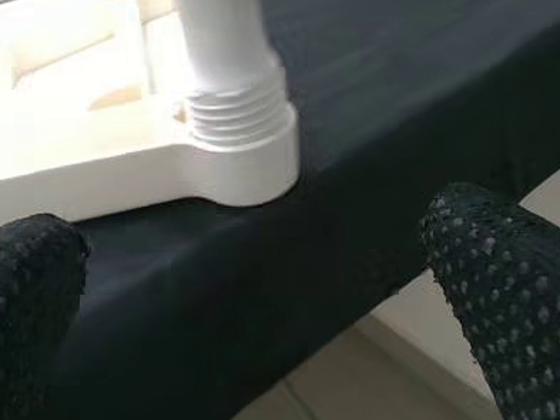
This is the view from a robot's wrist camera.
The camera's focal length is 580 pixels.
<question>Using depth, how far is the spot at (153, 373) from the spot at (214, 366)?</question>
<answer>Approx. 3.7 centimetres</answer>
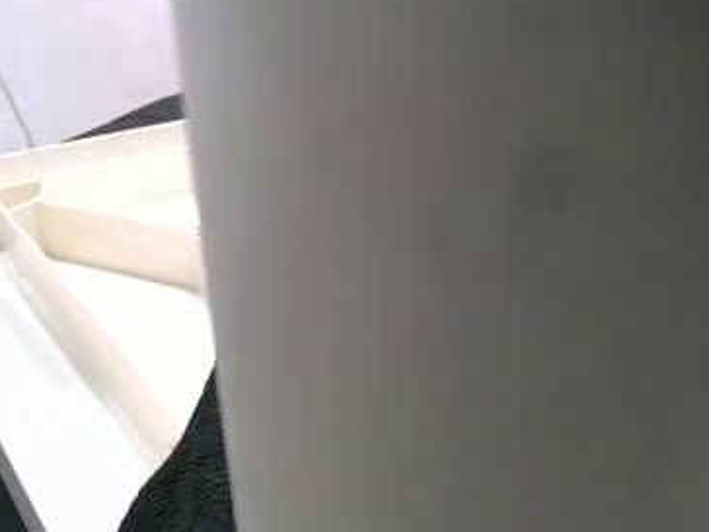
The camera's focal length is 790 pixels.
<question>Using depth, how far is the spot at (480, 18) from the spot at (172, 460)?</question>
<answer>Approx. 5.0 centimetres</answer>
